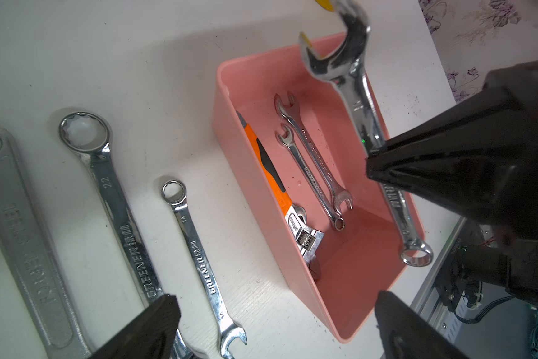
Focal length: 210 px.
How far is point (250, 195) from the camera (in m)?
0.210
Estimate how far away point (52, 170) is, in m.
0.162
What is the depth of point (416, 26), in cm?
44.6
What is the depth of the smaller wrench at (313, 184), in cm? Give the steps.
Physical size ≈ 14.1 cm
Opposite edges: (285, 135), (340, 230)
Size in the image = √((340 - 285)² + (230 - 135)²) = 110 px
Depth = focal length × physical size / size in the image = 210 × 14.1 / 110 = 26.9 cm
